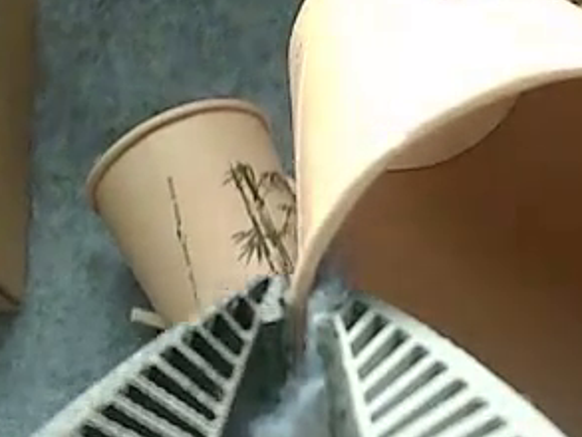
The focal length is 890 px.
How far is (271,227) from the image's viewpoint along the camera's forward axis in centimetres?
30.3

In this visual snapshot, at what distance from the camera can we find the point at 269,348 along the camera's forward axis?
121mm

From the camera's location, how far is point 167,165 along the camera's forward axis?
0.307 meters

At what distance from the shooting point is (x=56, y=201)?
1.264 feet

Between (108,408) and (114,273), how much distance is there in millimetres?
274

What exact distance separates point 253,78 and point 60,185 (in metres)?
0.095

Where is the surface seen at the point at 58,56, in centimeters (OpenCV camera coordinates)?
(-10.6, -7.4, 41.0)

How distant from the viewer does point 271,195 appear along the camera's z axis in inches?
12.26

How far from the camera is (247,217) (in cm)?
30.1

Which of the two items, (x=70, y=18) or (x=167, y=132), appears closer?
(x=167, y=132)

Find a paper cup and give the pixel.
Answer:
[561, 225]

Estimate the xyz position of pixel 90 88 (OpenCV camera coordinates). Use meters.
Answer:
(-0.090, -0.058, 0.403)

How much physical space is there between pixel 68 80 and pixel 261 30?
0.090 metres

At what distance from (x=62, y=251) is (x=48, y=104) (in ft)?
0.231

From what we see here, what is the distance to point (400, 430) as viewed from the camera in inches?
3.79

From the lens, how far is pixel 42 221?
0.383 meters
